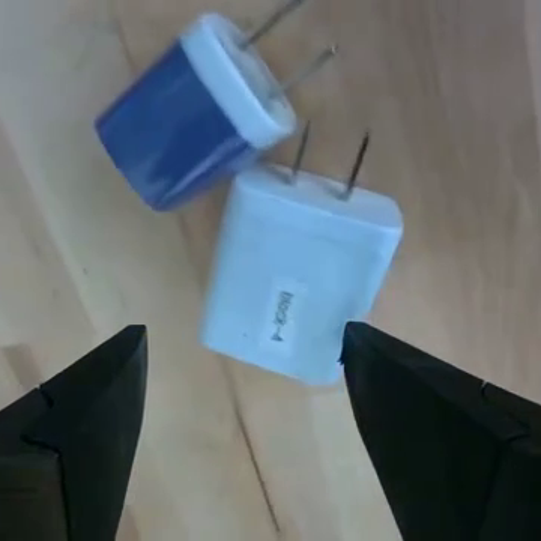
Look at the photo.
### For a straight-on approach to the white charger at (310, 235), what lateral and vertical repositioning does the gripper need first in inches?
0.4 inches to the right, 1.0 inches up

### How far does the TCP still need to travel forward to reach the level of the white charger at (310, 235) in inches?
0.3 inches

